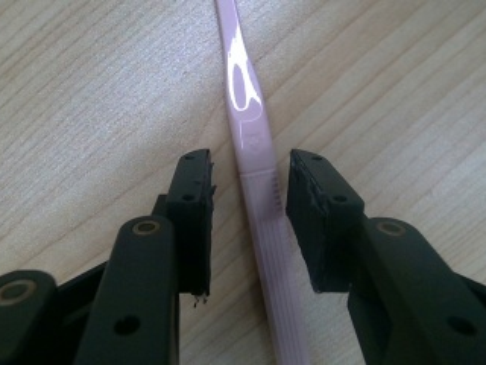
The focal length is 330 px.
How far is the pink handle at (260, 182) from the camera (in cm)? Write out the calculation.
True size ≈ 1.2 cm
Endpoints: (242, 186), (276, 180)
Size in pixels = √((276 - 242)² + (186 - 180)²) = 35 px
Distance = focal length · true size / size in pixels = 330 · 1.2 / 35 = 11.3 cm
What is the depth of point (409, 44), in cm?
11.4
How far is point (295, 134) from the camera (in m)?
0.116
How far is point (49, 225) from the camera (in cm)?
11.6
